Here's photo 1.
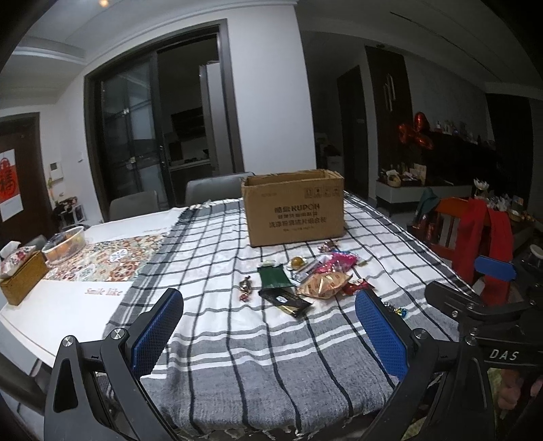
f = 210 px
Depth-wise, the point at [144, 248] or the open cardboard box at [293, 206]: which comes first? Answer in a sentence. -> Of the point at [144, 248] and the open cardboard box at [293, 206], the one in front from the camera's view is the open cardboard box at [293, 206].
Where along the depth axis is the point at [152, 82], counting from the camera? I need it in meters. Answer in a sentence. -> The point at [152, 82] has a depth from the camera of 1.32 meters.
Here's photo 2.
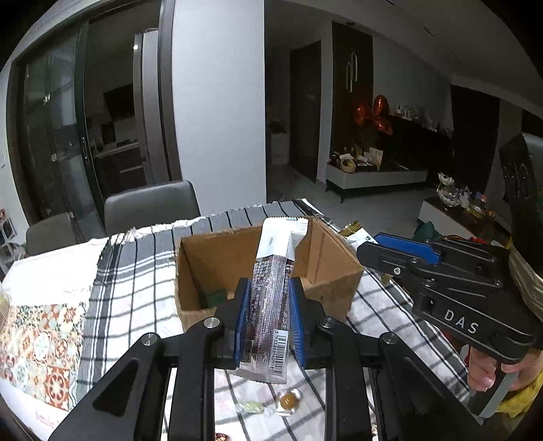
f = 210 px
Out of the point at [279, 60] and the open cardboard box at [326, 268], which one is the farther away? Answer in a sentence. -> Of the point at [279, 60] and the open cardboard box at [326, 268], the camera is farther from the point at [279, 60].
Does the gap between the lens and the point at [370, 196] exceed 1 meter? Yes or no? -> Yes.
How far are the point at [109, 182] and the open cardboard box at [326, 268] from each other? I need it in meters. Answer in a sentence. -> distance from the point at [109, 182] to the open cardboard box at [326, 268] is roughly 3.58 meters
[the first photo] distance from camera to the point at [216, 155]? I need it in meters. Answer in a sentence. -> The estimated depth of the point at [216, 155] from the camera is 1.79 meters.
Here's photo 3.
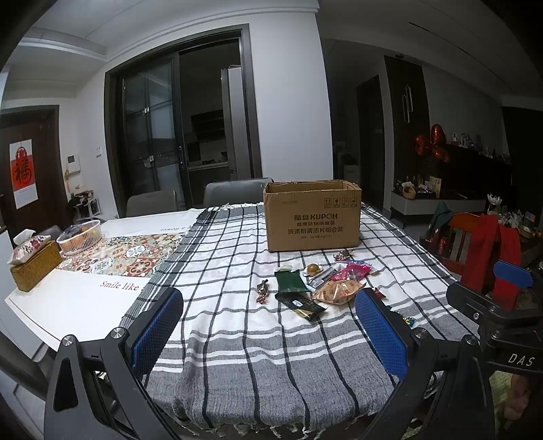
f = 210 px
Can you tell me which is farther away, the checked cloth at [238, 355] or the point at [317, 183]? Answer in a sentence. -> Depth comparison of the checked cloth at [238, 355] and the point at [317, 183]: the farther is the point at [317, 183].
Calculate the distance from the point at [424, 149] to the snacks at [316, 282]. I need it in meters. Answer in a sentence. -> In the real scene, the point at [424, 149] and the snacks at [316, 282] are separated by 2.80 meters, point to point.
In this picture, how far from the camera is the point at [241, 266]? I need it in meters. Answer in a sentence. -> The distance from the camera to the point at [241, 266] is 0.48 meters.
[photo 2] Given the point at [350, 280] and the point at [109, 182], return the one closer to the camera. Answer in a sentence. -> Looking at the point at [350, 280] and the point at [109, 182], what sits nearer the lens is the point at [350, 280].
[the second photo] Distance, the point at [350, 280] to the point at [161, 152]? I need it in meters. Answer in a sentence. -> The distance from the point at [350, 280] to the point at [161, 152] is 1.45 meters.
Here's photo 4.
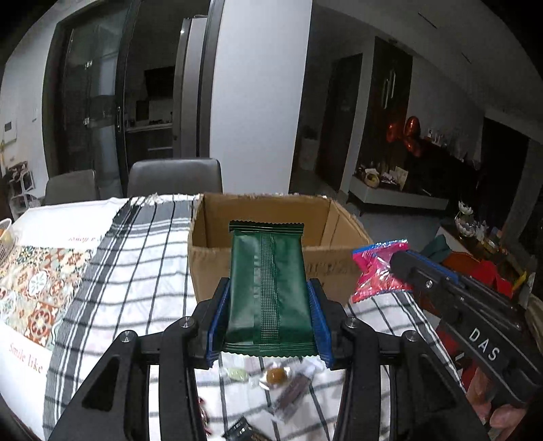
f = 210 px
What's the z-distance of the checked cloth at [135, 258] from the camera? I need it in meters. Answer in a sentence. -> The checked cloth at [135, 258] has a depth from the camera of 0.39 meters.
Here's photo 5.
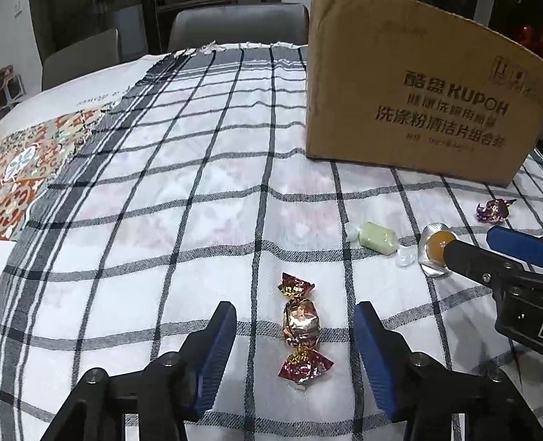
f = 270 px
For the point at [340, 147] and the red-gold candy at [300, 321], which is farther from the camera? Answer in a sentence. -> Of the point at [340, 147] and the red-gold candy at [300, 321], the one farther from the camera is the point at [340, 147].
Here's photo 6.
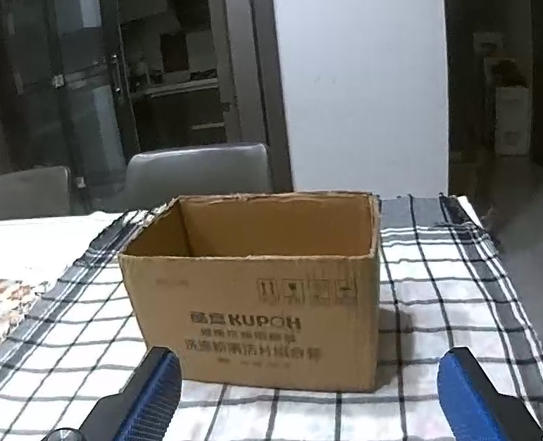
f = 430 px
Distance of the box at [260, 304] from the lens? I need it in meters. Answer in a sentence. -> From where the picture was taken, the box at [260, 304] is about 0.36 meters away.
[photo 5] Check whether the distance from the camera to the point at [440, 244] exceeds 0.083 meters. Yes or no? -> Yes.
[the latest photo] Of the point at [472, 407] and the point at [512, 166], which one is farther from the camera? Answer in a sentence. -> Checking the point at [512, 166] against the point at [472, 407], the farther from the camera turns out to be the point at [512, 166].
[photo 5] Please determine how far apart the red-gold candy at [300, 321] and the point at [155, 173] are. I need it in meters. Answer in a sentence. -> The point at [155, 173] lies at a distance from the red-gold candy at [300, 321] of about 0.19 meters.
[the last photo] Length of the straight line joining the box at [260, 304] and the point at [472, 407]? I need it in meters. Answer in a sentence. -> Going straight from the box at [260, 304] to the point at [472, 407] covers 0.28 meters.
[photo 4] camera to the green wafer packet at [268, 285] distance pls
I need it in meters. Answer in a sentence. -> The green wafer packet at [268, 285] appears at a camera distance of 0.11 meters.
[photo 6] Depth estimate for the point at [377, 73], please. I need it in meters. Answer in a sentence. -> The point at [377, 73] is at a depth of 1.43 meters.
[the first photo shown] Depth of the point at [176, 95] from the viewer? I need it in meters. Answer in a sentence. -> In camera coordinates, the point at [176, 95] has a depth of 2.98 meters.
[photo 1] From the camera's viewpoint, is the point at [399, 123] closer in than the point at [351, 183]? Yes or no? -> Yes.
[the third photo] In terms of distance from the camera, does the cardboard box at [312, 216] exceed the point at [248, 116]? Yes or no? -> No.
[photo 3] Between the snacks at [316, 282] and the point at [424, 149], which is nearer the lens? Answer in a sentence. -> Between the point at [424, 149] and the snacks at [316, 282], the one that comes first in depth is the snacks at [316, 282].
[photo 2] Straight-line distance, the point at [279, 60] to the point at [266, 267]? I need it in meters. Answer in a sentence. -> The estimated distance from the point at [266, 267] to the point at [279, 60] is 3.86 meters.
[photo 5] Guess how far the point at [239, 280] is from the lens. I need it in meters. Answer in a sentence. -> Seen from the camera, the point at [239, 280] lies at a depth of 0.16 meters.
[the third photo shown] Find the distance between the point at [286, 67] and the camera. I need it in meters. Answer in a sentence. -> From the look of it, the point at [286, 67] is 1.31 meters from the camera.
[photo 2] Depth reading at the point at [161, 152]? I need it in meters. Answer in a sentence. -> The depth of the point at [161, 152] is 1.25 meters.
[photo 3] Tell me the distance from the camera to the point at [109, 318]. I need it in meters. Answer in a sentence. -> The point at [109, 318] appears at a camera distance of 0.30 meters.
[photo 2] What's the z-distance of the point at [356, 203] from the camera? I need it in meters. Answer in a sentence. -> From the look of it, the point at [356, 203] is 2.36 meters from the camera.
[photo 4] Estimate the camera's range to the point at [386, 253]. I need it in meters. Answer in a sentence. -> Looking through the camera, the point at [386, 253] is about 0.16 meters away.
